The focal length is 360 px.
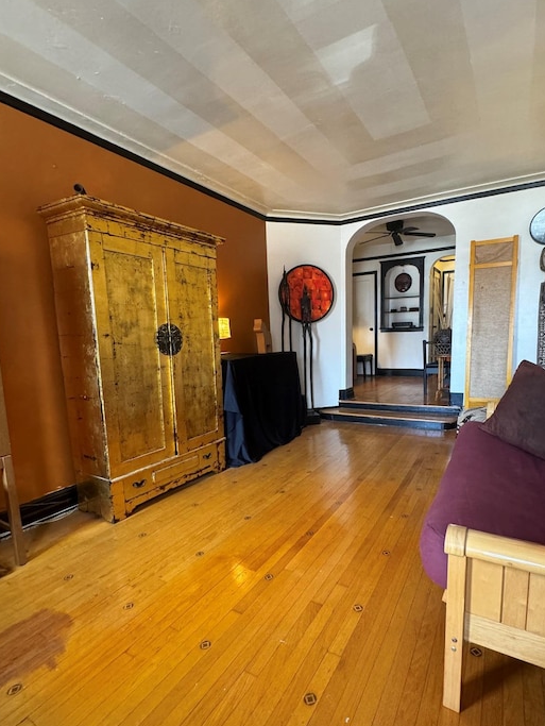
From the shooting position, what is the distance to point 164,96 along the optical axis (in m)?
2.44

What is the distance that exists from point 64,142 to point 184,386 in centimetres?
182

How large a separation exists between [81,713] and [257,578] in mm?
786

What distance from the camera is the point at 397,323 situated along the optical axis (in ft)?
23.9

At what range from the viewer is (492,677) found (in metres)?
1.09

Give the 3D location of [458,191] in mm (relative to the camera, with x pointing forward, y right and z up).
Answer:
(4082, 2134, 1930)

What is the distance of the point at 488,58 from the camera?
211cm

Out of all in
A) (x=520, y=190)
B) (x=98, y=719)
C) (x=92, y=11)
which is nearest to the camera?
(x=98, y=719)

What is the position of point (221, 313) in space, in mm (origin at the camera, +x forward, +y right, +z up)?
(3975, -536, 520)

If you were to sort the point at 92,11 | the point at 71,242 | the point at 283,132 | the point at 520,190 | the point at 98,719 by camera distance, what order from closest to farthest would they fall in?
the point at 98,719, the point at 92,11, the point at 71,242, the point at 283,132, the point at 520,190

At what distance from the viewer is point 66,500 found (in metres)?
2.52

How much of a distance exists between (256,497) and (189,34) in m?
2.71

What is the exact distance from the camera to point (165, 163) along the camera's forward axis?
129 inches

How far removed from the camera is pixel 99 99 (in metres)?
2.48

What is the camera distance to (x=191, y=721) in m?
1.05

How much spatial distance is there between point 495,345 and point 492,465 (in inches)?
115

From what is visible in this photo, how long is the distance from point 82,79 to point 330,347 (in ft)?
11.6

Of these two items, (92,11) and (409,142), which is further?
(409,142)

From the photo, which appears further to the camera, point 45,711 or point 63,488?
point 63,488

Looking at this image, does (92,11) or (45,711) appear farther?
(92,11)

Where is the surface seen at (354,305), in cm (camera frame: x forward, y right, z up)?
(768, 179, 120)

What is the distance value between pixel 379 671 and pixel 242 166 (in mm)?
3702

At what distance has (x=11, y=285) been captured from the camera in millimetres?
2353
